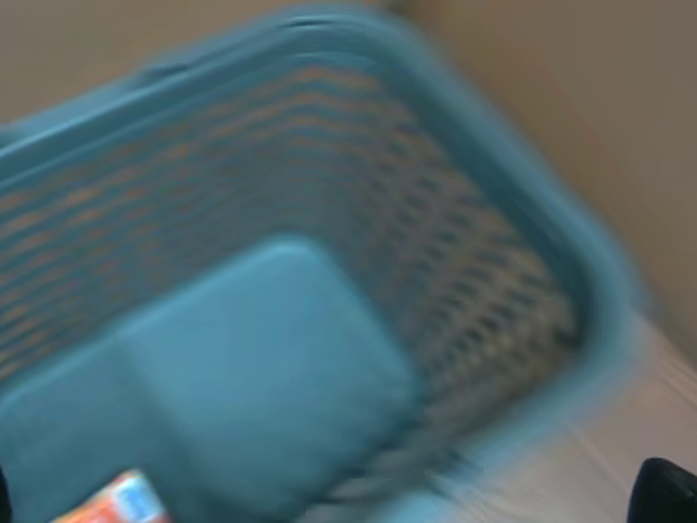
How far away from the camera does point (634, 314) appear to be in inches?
13.23

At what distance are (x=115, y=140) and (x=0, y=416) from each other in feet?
0.900

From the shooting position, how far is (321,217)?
581 millimetres

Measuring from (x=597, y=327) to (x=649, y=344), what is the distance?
384mm

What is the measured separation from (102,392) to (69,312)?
0.078 metres

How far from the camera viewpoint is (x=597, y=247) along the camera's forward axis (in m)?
0.353

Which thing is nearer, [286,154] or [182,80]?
[182,80]

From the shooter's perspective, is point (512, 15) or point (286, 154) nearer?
point (286, 154)

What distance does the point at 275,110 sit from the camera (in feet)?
1.531

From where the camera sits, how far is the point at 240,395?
1.752ft

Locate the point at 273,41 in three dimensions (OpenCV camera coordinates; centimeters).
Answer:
(-5.0, -14.4, 39.8)

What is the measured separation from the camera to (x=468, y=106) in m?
0.394

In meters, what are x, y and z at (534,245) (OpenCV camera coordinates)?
(0.115, -0.010, 0.382)

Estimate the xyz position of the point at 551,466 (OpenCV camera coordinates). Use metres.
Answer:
(0.193, 0.196, 0.581)

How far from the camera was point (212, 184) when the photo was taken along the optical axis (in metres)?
0.488

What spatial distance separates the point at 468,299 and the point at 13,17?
0.403m

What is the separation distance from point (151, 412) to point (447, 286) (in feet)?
0.906

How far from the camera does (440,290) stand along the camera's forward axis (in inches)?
19.20

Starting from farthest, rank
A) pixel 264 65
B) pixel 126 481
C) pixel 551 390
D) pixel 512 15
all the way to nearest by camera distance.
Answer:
pixel 512 15 > pixel 126 481 > pixel 264 65 > pixel 551 390

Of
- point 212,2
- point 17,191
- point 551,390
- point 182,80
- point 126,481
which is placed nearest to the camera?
point 551,390

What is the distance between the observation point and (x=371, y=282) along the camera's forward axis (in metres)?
0.571

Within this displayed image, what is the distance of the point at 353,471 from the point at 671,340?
39.2 centimetres

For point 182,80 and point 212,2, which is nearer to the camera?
point 182,80
